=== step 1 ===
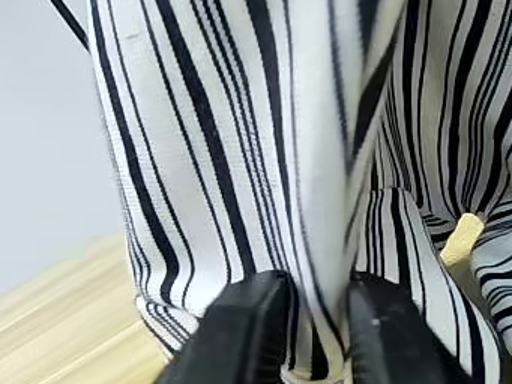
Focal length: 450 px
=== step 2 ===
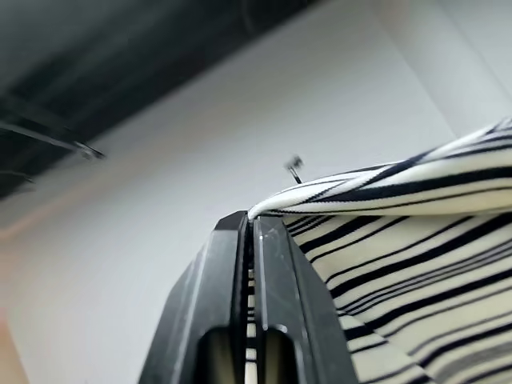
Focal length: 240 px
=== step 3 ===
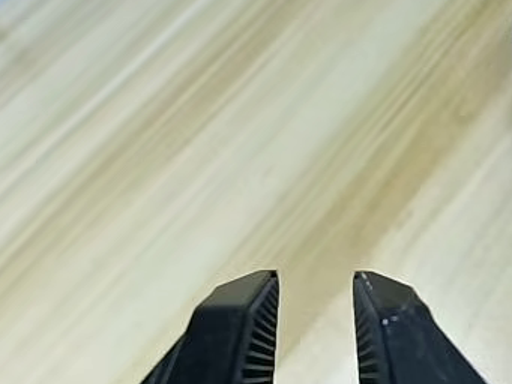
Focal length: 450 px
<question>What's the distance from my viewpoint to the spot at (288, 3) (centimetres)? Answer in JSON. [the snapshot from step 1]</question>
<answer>{"value_cm": 8.3}</answer>
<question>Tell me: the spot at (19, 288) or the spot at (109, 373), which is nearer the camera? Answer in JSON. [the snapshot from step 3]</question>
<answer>{"value": "spot at (109, 373)"}</answer>
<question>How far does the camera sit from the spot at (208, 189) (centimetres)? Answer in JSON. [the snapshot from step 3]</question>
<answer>{"value_cm": 25.8}</answer>
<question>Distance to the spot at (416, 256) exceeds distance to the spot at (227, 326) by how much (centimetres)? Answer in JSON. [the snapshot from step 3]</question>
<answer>{"value_cm": 9.8}</answer>
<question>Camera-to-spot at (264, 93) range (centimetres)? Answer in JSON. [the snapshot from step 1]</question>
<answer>{"value_cm": 9.2}</answer>
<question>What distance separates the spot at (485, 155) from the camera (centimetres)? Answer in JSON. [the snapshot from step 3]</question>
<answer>{"value_cm": 18.0}</answer>
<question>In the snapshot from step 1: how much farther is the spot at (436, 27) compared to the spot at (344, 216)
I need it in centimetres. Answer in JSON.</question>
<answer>{"value_cm": 3.1}</answer>
